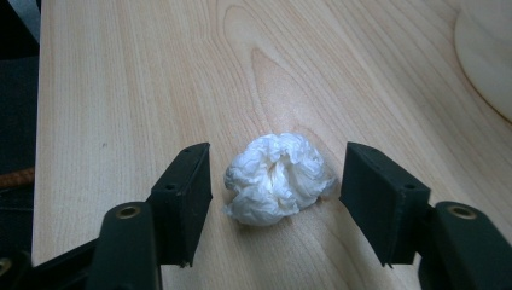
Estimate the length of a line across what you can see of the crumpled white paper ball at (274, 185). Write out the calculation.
Actual span ≈ 3.3 cm
Edge pixels: (251, 142), (290, 214)
Span in pixels = √((290 - 251)² + (214 - 142)²) = 82 px
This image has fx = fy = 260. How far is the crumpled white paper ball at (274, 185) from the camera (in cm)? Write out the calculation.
Depth = focal length × actual span / span in pixels = 260 × 3.3 / 82 = 10.5 cm
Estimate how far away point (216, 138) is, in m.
0.132
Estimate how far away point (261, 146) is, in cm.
10.6
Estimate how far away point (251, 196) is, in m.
0.099
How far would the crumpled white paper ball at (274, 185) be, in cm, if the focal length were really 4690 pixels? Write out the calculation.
Depth = focal length × actual span / span in pixels = 4690 × 3.3 / 82 = 188.7 cm
